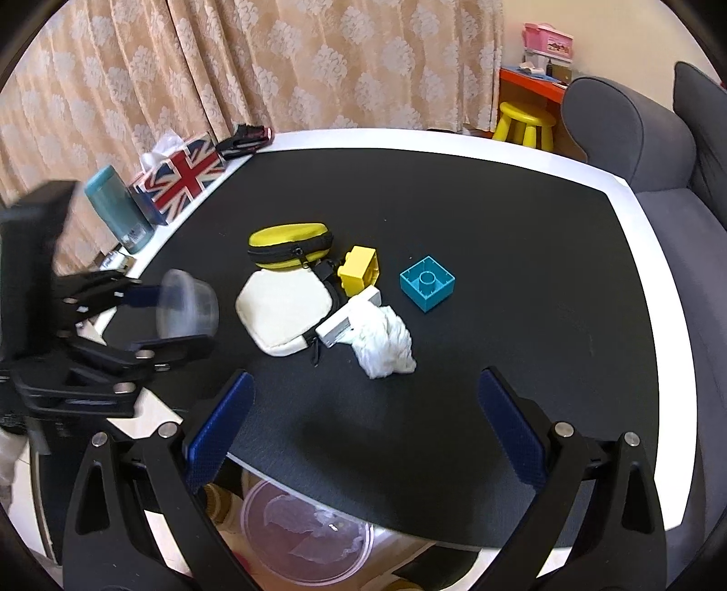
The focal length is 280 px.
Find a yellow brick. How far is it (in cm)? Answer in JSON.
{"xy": [359, 268], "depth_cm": 21.7}
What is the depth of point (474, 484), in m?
0.139
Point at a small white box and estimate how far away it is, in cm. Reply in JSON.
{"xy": [348, 316], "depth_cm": 20.6}
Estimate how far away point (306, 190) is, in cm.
36.0
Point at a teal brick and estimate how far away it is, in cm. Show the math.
Position in the image: (427, 282)
Edge pixels: (413, 264), (441, 301)
Size in the image = sqrt((441 - 413)^2 + (301 - 264)^2) = 46 px
Physical size: about 3.7 cm
Distance from the camera = focal length * physical size / size in the image = 280 * 3.7 / 46 = 22.5 cm
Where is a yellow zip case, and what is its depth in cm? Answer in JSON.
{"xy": [291, 246], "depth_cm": 21.7}
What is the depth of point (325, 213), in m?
0.320
